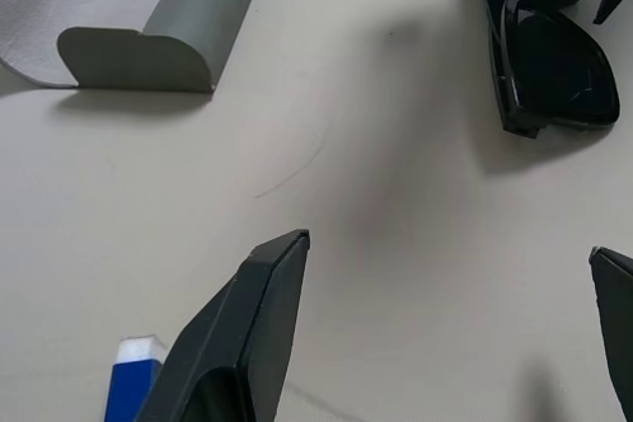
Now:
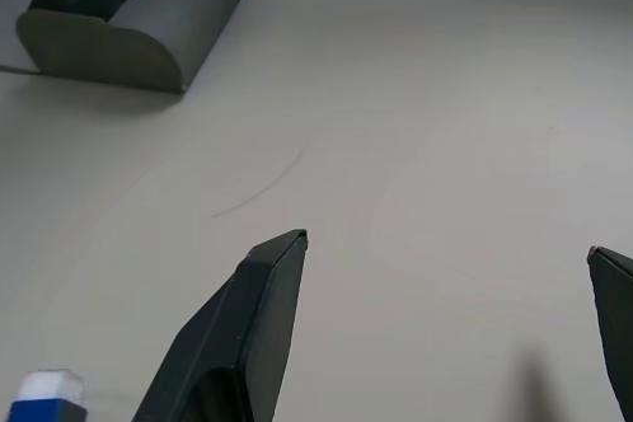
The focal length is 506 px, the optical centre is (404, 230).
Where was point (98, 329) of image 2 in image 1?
[170, 305]
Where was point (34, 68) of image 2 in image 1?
[73, 82]
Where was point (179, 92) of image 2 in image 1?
[209, 91]
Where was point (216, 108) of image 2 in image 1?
[244, 102]
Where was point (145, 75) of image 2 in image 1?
[176, 77]
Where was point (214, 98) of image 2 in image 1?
[240, 93]
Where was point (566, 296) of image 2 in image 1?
[585, 239]
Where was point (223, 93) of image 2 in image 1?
[248, 87]
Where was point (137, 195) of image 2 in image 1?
[185, 186]
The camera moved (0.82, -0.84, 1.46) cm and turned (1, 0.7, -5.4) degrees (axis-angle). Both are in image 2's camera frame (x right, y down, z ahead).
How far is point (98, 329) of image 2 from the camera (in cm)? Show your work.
In image 1: (170, 305)
Lens distortion: small
With the camera's turn undone = (170, 305) rotated by (-1, -0.7, 5.4) degrees = (155, 292)
Shift in x = 155 - 98 = 57 px
Pixels from centre = 155 - 404 = -249 px
Depth = (focal length * move right - pixels from centre * move ahead) / shift = (506 * 0.82 - (-249) * 1.46) / 57 = (414.92 - (-363.54)) / 57 = 778.46 / 57 = 13.7 cm
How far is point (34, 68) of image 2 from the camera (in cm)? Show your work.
In image 1: (73, 82)
Lens distortion: small
With the camera's turn undone = (73, 82) rotated by (-1, -0.7, 5.4) degrees = (81, 60)
Shift in x = 81 - 34 = 47 px
Pixels from centre = 81 - 404 = -323 px
Depth = (focal length * move right - pixels from centre * move ahead) / shift = (506 * 0.82 - (-323) * 1.46) / 47 = (414.92 - (-471.58)) / 47 = 886.5 / 47 = 18.9 cm
